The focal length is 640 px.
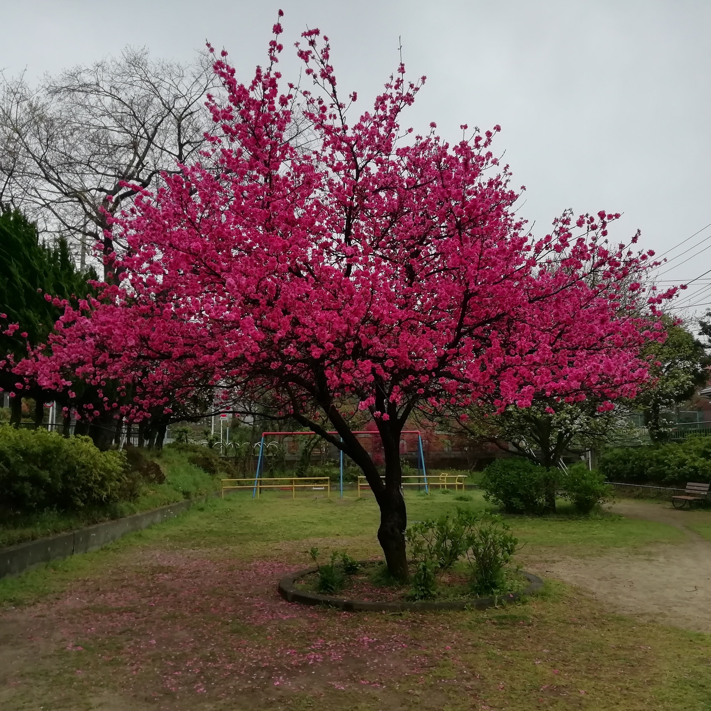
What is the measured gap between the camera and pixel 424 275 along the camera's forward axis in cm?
709

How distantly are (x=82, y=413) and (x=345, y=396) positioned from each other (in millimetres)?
6668

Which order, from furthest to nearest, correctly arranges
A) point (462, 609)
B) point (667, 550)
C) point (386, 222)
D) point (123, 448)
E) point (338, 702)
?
point (123, 448) > point (667, 550) > point (386, 222) > point (462, 609) > point (338, 702)

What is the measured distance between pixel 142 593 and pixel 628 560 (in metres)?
6.76

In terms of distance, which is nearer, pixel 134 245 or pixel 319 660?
pixel 319 660

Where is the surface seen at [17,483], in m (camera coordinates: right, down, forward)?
(-4.53, 1.72, 8.51)

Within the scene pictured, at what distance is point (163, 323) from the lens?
6.38 meters

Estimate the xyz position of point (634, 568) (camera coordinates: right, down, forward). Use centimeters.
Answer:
(383, 292, 873)

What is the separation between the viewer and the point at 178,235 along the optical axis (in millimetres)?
6207

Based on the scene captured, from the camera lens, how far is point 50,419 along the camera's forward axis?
74.2 feet

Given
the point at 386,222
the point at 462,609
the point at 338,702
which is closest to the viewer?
the point at 338,702

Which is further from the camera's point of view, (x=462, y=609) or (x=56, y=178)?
(x=56, y=178)

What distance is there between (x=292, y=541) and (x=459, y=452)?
61.4ft

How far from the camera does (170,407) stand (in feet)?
28.5

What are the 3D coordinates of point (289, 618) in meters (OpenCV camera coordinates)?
(-0.65, 2.56, 6.20)

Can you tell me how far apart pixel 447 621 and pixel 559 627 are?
101cm

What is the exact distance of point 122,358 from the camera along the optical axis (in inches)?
261

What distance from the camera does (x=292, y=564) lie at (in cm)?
918

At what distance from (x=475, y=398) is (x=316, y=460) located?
22081mm

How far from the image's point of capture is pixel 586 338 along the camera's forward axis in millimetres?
6668

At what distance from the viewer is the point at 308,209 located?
727 centimetres

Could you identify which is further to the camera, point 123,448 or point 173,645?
point 123,448

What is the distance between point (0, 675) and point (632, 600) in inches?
239
